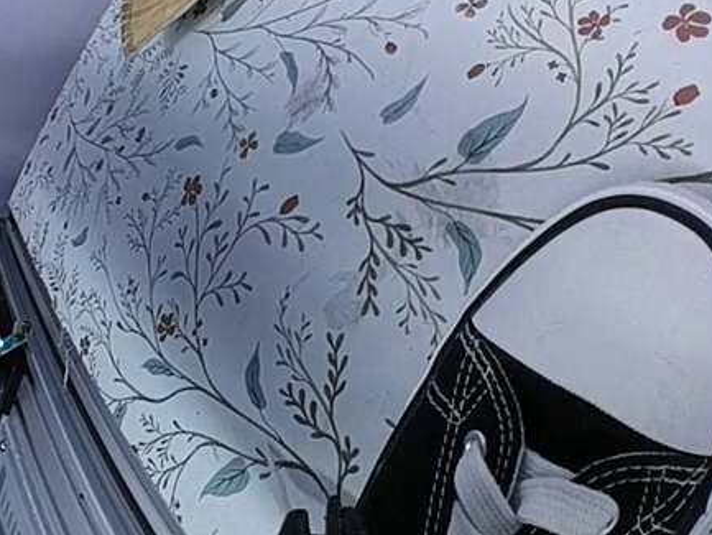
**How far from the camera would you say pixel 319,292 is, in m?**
Somewhere near 0.223m.

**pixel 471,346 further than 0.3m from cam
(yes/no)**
No

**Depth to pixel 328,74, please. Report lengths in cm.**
About 25.8cm from the camera.

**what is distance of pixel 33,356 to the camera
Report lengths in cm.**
Somewhere near 37.7cm.

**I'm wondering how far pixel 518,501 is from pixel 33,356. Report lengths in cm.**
It's about 38.7cm.

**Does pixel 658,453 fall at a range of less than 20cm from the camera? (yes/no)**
Yes

